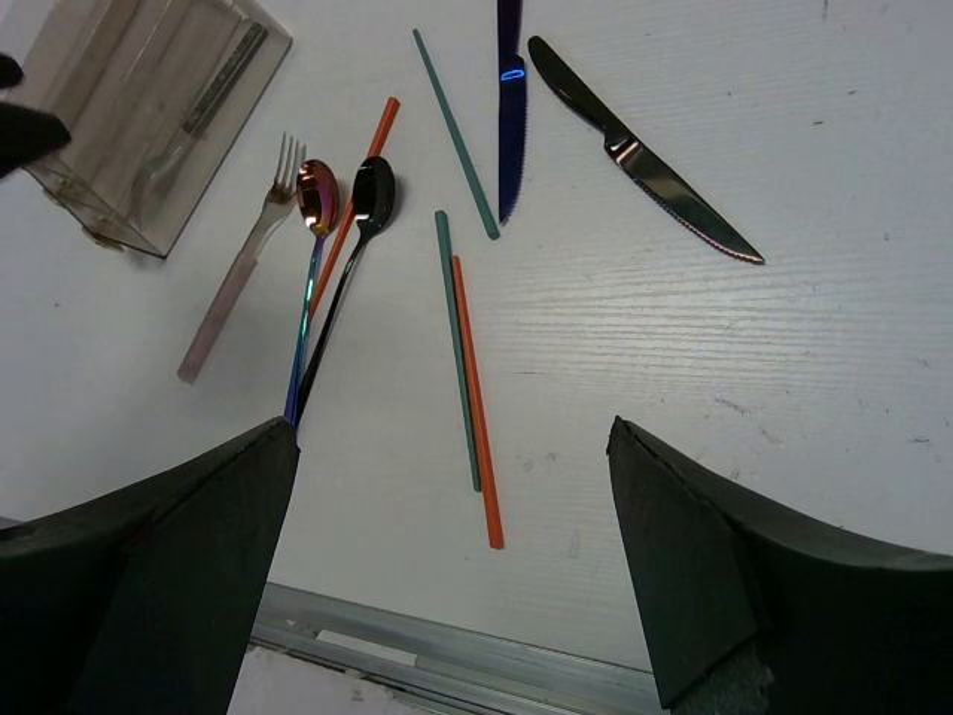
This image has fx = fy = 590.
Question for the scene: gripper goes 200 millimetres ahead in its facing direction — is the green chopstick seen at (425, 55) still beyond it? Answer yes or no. yes
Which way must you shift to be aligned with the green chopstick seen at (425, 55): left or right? left
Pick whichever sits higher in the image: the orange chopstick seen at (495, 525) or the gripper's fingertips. the gripper's fingertips
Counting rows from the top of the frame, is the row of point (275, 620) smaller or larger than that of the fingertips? larger
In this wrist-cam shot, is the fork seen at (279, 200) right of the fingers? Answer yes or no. no
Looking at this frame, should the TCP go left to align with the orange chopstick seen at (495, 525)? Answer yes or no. no
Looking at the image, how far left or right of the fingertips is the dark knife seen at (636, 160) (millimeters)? right by 99 millimetres
